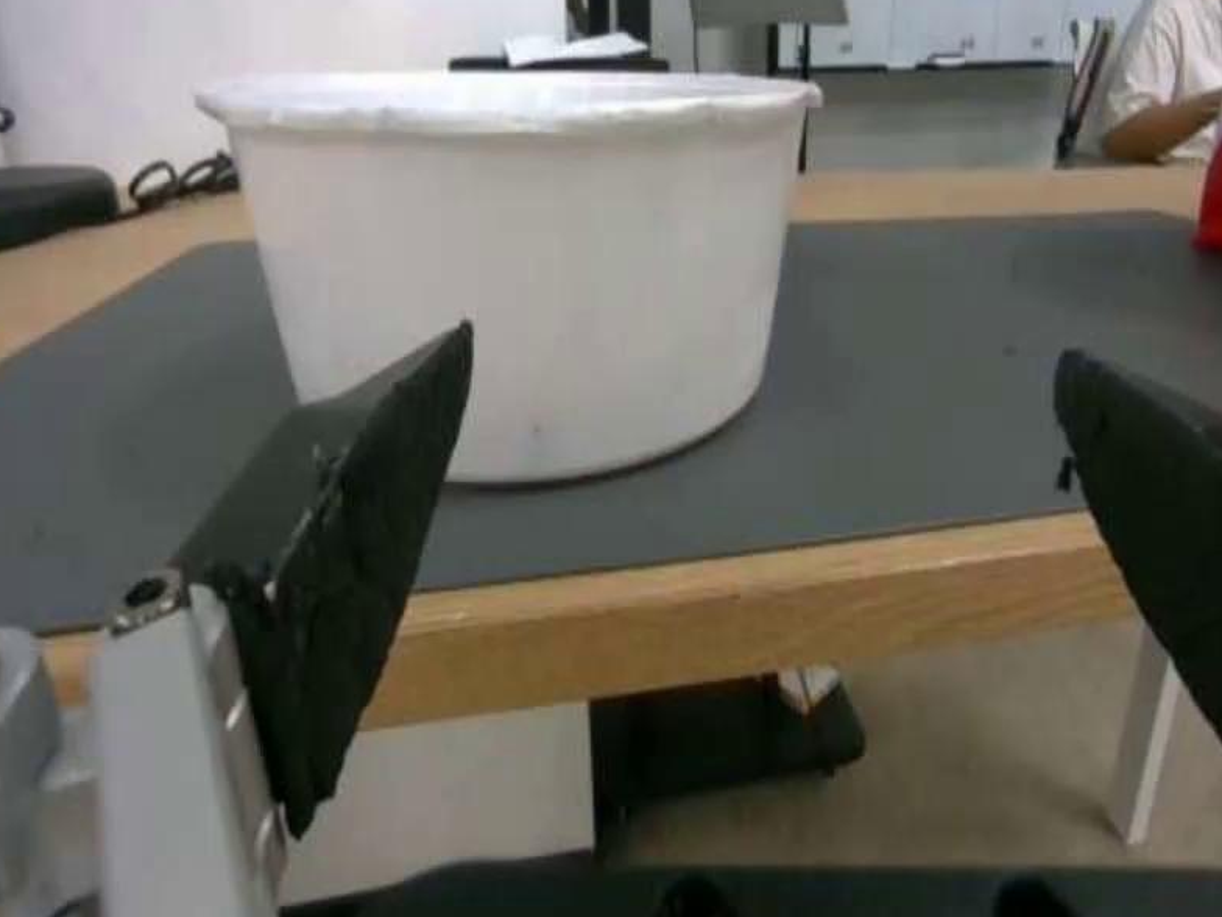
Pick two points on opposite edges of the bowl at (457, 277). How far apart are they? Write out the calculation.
Physical span ≈ 18.9 cm
Edges: (265, 277), (780, 277)
Span in pixels = 780 - 265 = 515 px
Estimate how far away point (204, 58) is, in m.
0.747
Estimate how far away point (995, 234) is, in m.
0.626
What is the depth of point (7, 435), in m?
0.291
